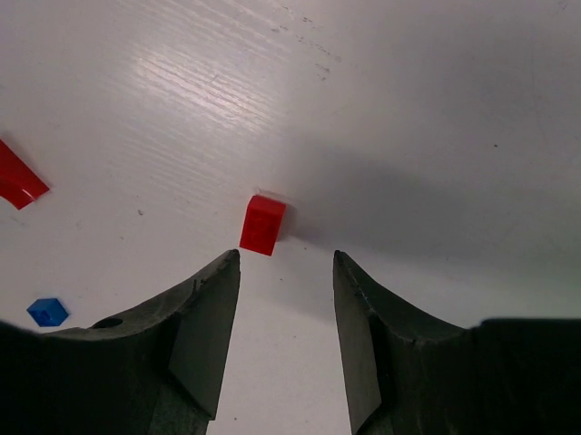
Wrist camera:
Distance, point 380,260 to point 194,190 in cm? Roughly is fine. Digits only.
9
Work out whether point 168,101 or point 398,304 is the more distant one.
point 168,101
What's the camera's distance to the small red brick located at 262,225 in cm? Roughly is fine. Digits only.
16
